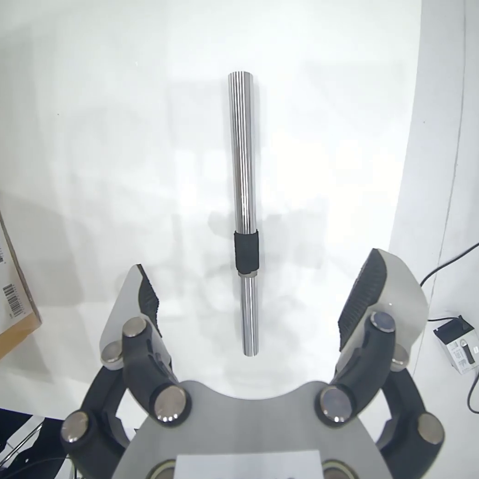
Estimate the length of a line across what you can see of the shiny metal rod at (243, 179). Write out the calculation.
Real size ≈ 23.3 cm
Endpoints: (240, 72), (250, 356)
Size in the image = √((250 − 240)² + (356 − 72)²) = 284 px
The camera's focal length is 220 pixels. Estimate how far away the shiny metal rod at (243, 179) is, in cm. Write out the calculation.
Depth = focal length × real size / size in the image = 220 × 23.3 / 284 = 18.0 cm
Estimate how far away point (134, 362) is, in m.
0.066
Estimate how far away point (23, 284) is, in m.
0.209
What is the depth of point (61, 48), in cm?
14.0
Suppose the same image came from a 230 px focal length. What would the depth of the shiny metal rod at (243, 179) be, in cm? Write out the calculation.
Depth = focal length × real size / size in the image = 230 × 23.3 / 284 = 18.9 cm
